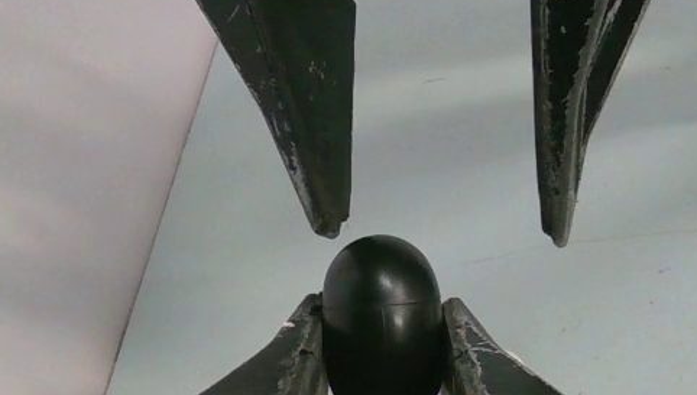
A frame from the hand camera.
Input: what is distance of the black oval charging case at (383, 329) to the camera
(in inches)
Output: Somewhere near 4.6in.
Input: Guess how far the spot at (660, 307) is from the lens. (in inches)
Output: Somewhere near 16.5in.
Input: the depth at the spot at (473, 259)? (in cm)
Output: Around 50.8cm.
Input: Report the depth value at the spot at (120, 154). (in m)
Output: I'd say 0.689m.
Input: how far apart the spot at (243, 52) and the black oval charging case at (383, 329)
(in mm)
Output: Looks like 77mm.
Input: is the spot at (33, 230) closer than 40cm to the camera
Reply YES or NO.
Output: NO.
